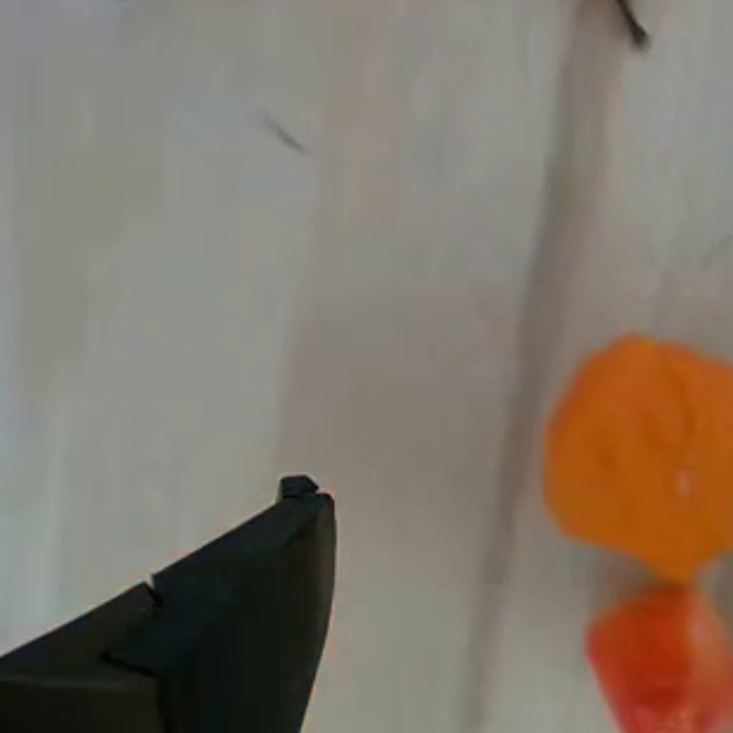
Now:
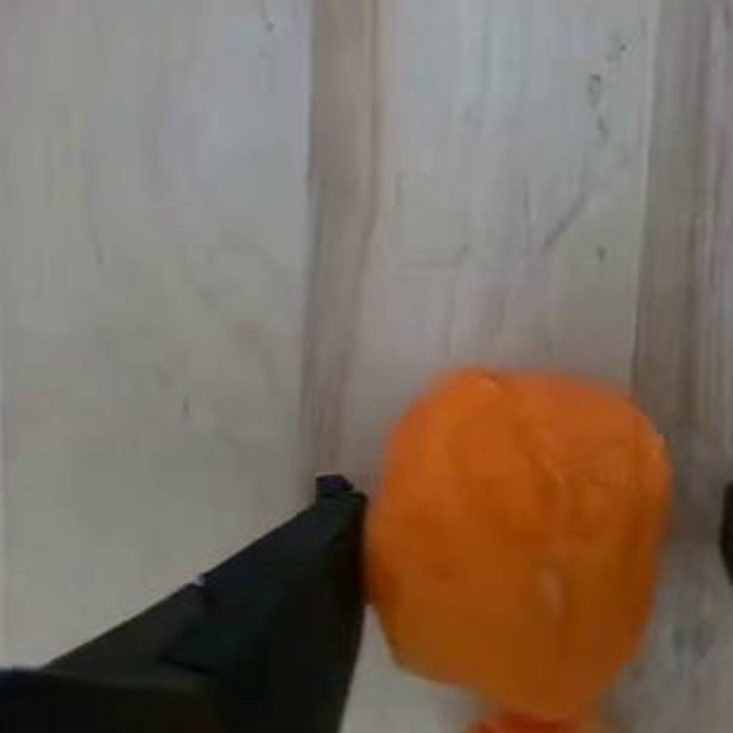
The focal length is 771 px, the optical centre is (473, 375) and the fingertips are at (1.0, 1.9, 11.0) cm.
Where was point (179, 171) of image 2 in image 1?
[450, 183]
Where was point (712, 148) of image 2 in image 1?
out of view
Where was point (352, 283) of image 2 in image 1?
[564, 278]
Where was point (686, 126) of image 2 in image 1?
out of view
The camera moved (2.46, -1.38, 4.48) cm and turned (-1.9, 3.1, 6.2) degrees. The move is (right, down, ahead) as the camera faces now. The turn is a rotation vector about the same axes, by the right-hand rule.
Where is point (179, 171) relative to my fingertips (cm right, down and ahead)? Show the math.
Match in image 1: (450, 183)
Lens distortion: small
Corrected for the turn = (450, 183) rotated by (1.9, -3.1, -6.2) degrees = (386, 161)
Disparity in x = 386 − 179 = 207 px
Pixels from centre = 386 − 473 = -87 px
Depth = (focal length × move right − pixels from centre × move ahead) ÷ disparity = (771 × 2.46 − (-87) × 4.48) ÷ 207 = (1896.66 − (-389.76)) ÷ 207 = 2286.42 ÷ 207 = 11.0 cm
Right of the camera = (x − centre x) × depth ÷ focal length = (179 − 473) × 11.0 ÷ 771 = -4.2 cm
Down from the camera = (y − centre y) × depth ÷ focal length = (171 − 375) × 11.0 ÷ 771 = -2.9 cm
From the fingertips = (right, down, depth) − fingertips = (-4.2, -2.9, 11.0) − (1.0, 1.9, 11.0) = (-5.2, -4.8, 0.0) cm
Between the fingers? no
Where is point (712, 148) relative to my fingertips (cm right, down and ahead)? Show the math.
Match in image 1: out of view, so can't triangulate
Estimated depth ≈ 10.3 cm
Right of the camera = (x − centre x) × depth ÷ focal length = (712 − 473) × 10.3 ÷ 771 = 3.2 cm
Down from the camera = (y − centre y) × depth ÷ focal length = (148 − 375) × 10.3 ÷ 771 = -3.0 cm
From the fingertips = (right, down, depth) − fingertips = (3.2, -3.0, 10.3) − (1.0, 1.9, 11.0) = (2.2, -4.9, -0.7) cm
Between the fingers? no
